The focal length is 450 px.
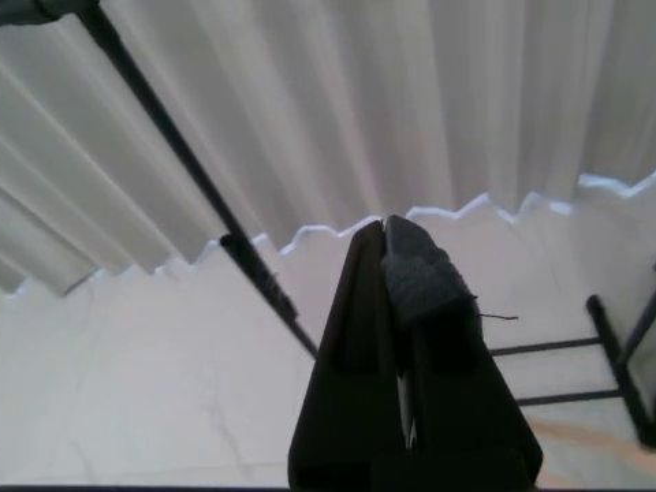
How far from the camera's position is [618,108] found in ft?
3.878

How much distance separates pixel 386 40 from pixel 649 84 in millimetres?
704

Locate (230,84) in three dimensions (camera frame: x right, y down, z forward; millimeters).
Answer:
(-260, -435, 1202)

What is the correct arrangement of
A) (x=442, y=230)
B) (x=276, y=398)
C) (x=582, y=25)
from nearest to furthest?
(x=582, y=25) → (x=276, y=398) → (x=442, y=230)

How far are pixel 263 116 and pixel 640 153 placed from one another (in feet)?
3.695

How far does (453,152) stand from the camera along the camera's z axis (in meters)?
1.317

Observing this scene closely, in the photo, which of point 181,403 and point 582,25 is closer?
point 582,25

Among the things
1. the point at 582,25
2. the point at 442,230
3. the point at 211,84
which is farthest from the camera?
the point at 442,230

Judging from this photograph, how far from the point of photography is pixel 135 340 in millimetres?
1614

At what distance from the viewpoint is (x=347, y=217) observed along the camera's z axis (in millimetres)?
1589

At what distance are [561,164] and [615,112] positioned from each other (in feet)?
0.652

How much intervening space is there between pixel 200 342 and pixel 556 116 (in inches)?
52.00

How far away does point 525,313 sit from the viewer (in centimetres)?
125.8

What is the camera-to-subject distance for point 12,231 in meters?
1.655

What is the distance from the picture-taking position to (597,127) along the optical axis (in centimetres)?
122.9

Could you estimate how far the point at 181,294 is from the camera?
1.677m

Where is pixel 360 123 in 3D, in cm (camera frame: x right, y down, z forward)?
(9.3, -34.4, 124.5)

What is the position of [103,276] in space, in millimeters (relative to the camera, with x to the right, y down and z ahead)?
(-912, 126, 1838)

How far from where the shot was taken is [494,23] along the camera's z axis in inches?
40.21

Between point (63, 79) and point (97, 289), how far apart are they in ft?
2.901

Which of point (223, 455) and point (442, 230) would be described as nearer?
point (223, 455)

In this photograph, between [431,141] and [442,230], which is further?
[442,230]

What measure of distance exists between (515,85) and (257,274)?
83.6 cm
